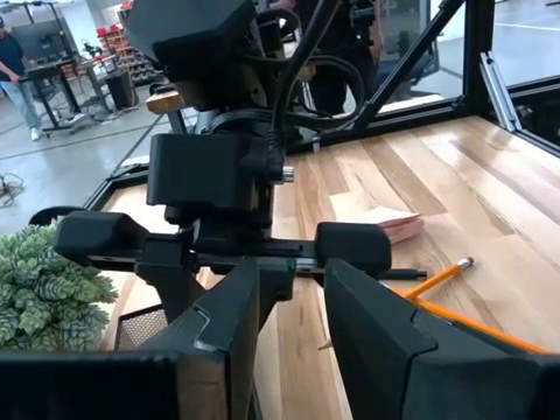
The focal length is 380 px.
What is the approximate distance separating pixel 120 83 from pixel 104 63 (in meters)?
0.30

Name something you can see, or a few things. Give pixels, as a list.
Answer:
- person [8,58]

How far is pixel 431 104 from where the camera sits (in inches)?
30.02

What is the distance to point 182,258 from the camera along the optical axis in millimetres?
213

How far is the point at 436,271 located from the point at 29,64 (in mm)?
5296

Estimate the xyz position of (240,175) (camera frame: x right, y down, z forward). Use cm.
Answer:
(-2.0, -1.7, 18.7)

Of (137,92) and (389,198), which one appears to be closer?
(389,198)

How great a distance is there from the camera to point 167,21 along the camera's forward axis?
179 millimetres

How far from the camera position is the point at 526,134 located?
2.008 feet

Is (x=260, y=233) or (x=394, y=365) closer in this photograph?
(x=394, y=365)

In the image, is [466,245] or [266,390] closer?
[266,390]

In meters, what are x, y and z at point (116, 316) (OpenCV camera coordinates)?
(-0.185, 0.121, 0.417)

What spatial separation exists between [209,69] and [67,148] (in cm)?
473.4

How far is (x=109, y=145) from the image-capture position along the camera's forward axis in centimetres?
402.1

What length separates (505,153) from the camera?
0.57 metres

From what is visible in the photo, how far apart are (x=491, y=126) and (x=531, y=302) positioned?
43.4cm

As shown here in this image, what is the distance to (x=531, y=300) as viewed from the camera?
13.06 inches

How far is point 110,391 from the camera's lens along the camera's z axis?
3.4cm
